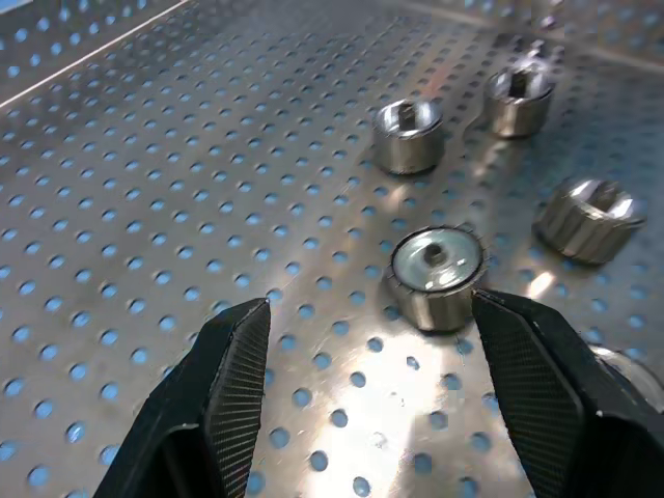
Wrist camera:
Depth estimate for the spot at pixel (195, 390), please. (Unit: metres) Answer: 0.066 metres.
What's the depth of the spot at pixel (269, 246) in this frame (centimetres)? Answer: 22.4 centimetres.
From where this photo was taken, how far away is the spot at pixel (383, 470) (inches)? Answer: 6.2 inches.
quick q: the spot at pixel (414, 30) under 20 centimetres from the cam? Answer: No.
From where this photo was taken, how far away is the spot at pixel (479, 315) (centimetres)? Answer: 10.5 centimetres.
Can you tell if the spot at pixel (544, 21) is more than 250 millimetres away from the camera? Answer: Yes.
